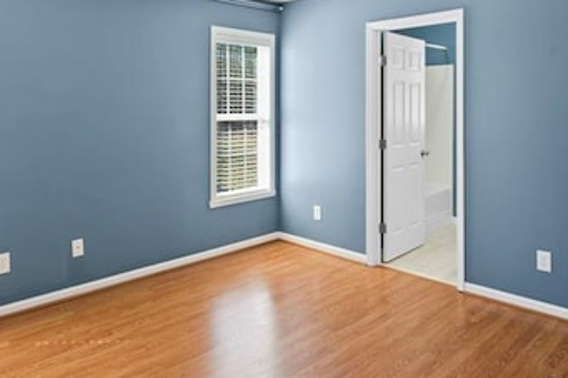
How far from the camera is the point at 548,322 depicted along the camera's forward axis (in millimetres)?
3512

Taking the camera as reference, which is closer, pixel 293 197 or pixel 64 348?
pixel 64 348

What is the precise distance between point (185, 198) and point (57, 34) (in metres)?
1.71

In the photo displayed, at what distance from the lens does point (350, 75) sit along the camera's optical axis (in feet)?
15.4

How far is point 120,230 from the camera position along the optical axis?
14.1 feet

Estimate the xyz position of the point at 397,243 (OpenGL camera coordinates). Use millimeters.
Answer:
(1052, -498, -4928)

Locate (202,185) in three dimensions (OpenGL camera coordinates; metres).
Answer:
(-0.74, 0.04, -4.82)

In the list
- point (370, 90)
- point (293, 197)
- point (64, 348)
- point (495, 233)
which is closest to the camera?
point (64, 348)

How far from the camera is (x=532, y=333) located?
333 centimetres

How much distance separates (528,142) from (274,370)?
89.9 inches

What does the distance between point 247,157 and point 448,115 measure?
2647mm

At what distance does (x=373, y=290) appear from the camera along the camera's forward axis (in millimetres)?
4119

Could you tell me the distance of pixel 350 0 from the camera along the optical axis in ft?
15.2

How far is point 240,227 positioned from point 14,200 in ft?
6.92

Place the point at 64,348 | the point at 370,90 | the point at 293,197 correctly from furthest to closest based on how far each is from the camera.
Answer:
the point at 293,197 → the point at 370,90 → the point at 64,348

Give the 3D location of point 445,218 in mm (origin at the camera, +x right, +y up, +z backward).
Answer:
(1880, -336, -6146)

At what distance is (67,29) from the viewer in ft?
12.5

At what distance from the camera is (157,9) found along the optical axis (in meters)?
4.33

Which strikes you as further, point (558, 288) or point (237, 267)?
point (237, 267)

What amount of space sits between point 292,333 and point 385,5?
9.05 feet

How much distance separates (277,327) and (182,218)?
163 cm

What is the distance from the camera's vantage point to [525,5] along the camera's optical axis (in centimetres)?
352

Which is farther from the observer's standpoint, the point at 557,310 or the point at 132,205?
the point at 132,205
